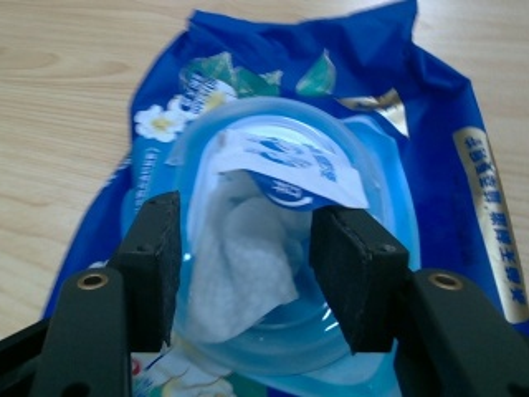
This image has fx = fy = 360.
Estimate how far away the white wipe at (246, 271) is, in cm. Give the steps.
Real size ≈ 4.5 cm
Edge pixels: (237, 335), (259, 191)
Size in the image = √((259 − 237)² + (335 − 191)²) = 146 px
Depth = focal length × real size ÷ size in the image = 360 × 4.5 ÷ 146 = 11.1 cm
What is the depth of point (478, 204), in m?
0.109
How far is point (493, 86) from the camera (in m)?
0.178
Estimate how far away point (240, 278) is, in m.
0.110
